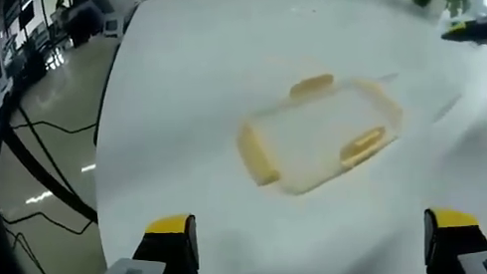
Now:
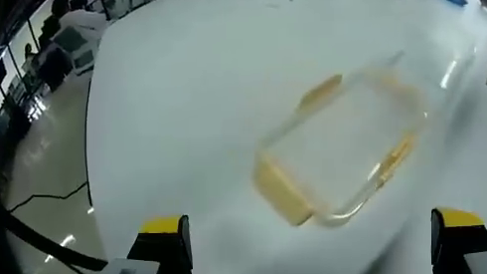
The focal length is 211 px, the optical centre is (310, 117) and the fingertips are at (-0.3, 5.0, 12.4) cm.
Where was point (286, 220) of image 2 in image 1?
[254, 179]
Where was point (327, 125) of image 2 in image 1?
[311, 113]
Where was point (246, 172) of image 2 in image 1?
[233, 135]
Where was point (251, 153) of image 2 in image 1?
[240, 121]
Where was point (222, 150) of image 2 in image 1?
[217, 115]
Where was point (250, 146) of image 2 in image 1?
[241, 116]
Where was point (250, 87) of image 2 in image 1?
[257, 73]
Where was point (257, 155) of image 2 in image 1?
[245, 123]
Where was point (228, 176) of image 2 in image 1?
[216, 135]
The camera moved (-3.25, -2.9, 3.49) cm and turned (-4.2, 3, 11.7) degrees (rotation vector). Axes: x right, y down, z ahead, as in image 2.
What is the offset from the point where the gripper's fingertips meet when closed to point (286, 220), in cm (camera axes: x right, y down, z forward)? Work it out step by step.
Match in image 1: (254, 179)
Lens distortion: too large to triangulate
Depth ~ 15.7 cm
Right of the camera ~ -1.9 cm
Down from the camera ~ 8.3 cm
From the fingertips = (right, down, depth) - fingertips = (-1.9, 8.3, 15.7) - (-0.3, 5.0, 12.4) = (-1.6, 3.3, 3.3) cm
Would closing now pinch that exact spot? no
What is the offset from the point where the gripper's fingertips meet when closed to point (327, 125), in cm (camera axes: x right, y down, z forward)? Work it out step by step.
Match in image 1: (311, 113)
Lens distortion: small
Corrected for the turn = (311, 113) rotated by (4.2, -3, -11.7) degrees = (298, 99)
Disparity in x = 298 - 327 = -29 px
Pixels from centre = 298 - 310 = -12 px
Depth = (focal length * move right - pixels from centre * move ahead) / disparity = (211 * (-3.25) - (-12) * 3.49) / (-29) = (-685.75 - (-41.88)) / (-29) = -643.87 / (-29) = 22.2 cm
Right of the camera = (x - centre x) * depth / focal length = (327 - 310) * 22.2 / 211 = 1.8 cm
Down from the camera = (y - centre y) * depth / focal length = (125 - 117) * 22.2 / 211 = 0.8 cm
From the fingertips = (right, down, depth) - fingertips = (1.8, 0.8, 22.2) - (-0.3, 5.0, 12.4) = (2.1, -4.2, 9.8) cm
Would closing now pinch that exact spot? no
